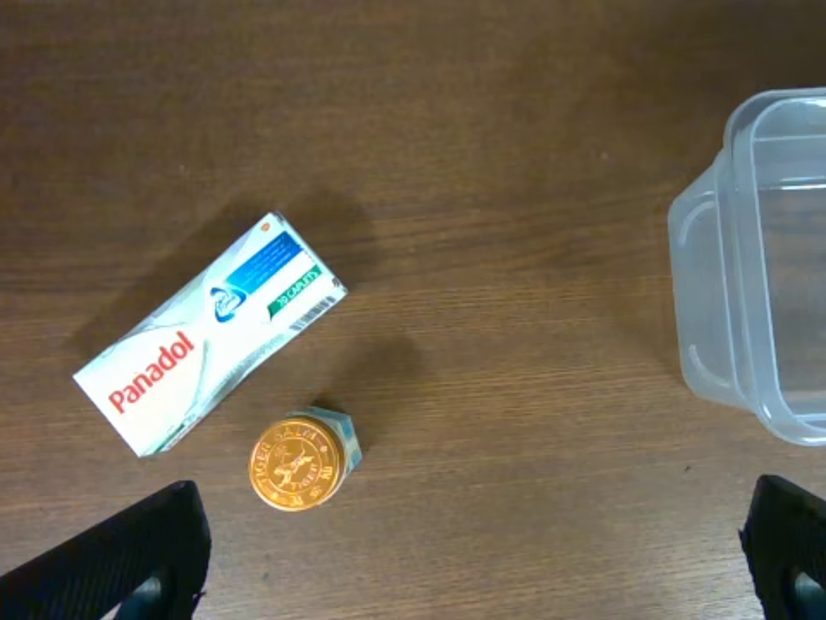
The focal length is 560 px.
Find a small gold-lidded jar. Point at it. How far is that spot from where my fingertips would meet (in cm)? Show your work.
Where the fingertips would meet: at (476, 509), depth ≈ 9.5 cm
Small gold-lidded jar: at (305, 455), depth ≈ 23.4 cm
Forward = object depth − fingertip depth = 23.4 − 9.5 = 13.9 cm
Right of the fingertips ≈ -7.3 cm
Down from the fingertips ≈ 2.7 cm
Distance = √(forward² + right² + down²) = √(13.9² + (-7.3)² + 2.7²) = 15.9 cm
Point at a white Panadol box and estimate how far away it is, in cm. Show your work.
Position in the image: (160, 378)
Opposite edges: (110, 420), (313, 252)
Size in pixels = √((313 − 110)² + (420 − 252)²) = 264 px
Actual size ≈ 12.0 cm
Distance from the camera = focal length × actual size ÷ size in pixels = 560 × 12.0 ÷ 264 = 25.5 cm
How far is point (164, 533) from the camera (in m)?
0.08
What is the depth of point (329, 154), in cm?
30.2
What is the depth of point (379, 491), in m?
0.28
